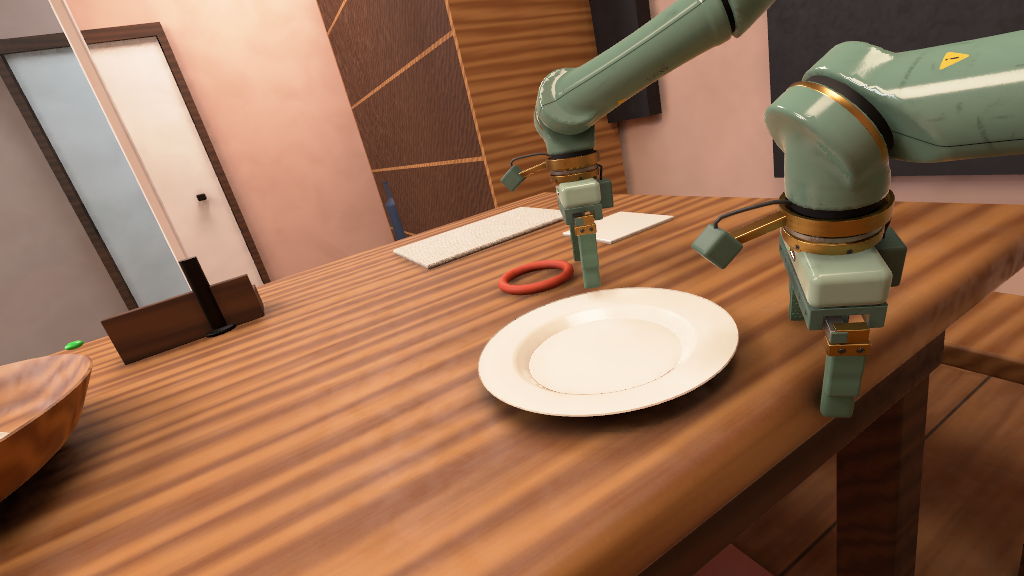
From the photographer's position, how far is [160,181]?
138.47 inches

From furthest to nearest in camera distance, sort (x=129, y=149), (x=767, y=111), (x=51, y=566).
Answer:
(x=129, y=149)
(x=51, y=566)
(x=767, y=111)

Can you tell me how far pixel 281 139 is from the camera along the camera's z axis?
12.803ft

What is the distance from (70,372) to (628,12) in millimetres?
2292

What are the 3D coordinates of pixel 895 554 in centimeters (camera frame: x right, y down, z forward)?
(63.1, 43.8, 77.3)

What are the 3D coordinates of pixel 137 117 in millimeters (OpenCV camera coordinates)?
(-2695, -1227, 3385)

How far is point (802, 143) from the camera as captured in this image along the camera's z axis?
1.006 ft

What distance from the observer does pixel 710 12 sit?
0.494 metres

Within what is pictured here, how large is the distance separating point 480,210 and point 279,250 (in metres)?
2.439

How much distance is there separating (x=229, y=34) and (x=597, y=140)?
3083mm

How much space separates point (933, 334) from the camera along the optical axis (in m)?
0.473

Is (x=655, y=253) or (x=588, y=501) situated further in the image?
(x=655, y=253)

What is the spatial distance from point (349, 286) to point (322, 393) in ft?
1.585

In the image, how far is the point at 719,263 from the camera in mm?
357

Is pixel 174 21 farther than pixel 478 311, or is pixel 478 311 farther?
pixel 174 21

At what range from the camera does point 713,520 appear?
1.430ft

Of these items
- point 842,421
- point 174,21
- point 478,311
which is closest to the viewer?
point 842,421

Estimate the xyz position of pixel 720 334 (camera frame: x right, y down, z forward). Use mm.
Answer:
(196, 44, 443)

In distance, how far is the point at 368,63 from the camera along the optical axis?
3.194 meters

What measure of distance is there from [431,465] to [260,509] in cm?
14.6

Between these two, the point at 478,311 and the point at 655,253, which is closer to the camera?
the point at 478,311

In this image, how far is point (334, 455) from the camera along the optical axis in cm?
43.9

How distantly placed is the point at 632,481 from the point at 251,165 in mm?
4297
